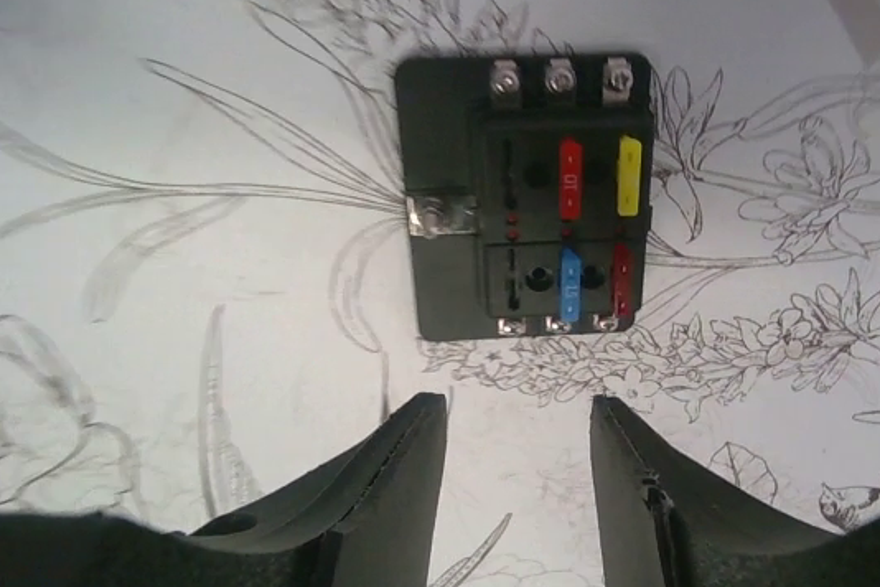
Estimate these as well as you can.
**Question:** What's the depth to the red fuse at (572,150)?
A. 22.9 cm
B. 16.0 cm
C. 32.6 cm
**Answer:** B

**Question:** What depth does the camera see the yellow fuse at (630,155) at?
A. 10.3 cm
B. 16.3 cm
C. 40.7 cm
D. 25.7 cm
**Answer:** B

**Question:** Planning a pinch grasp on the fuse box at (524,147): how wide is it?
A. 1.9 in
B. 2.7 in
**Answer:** B

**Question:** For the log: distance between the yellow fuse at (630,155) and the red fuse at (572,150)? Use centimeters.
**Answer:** 1.5 cm

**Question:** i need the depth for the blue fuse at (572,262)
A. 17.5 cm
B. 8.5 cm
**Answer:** A

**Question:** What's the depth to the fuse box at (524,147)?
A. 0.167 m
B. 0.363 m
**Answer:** A

